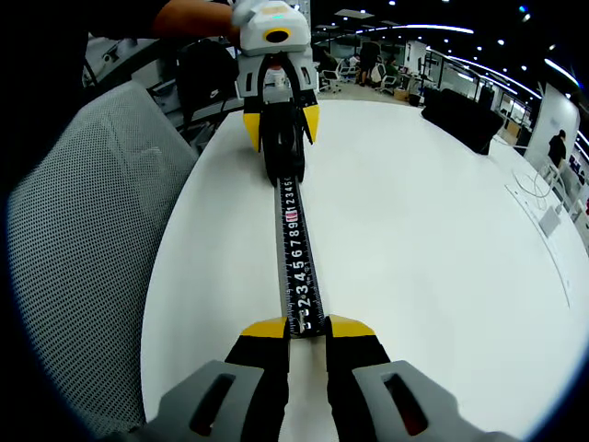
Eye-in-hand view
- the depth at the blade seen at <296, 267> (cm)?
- About 14.3 cm from the camera.
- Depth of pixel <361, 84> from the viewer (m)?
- The camera is 3.782 m from pixel <361, 84>.
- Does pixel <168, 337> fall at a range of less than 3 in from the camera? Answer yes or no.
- no
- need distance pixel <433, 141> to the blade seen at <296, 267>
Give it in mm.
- approx 398 mm
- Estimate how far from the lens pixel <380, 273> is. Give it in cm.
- Depth: 14.6 cm.
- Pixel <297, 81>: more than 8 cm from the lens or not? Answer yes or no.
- yes
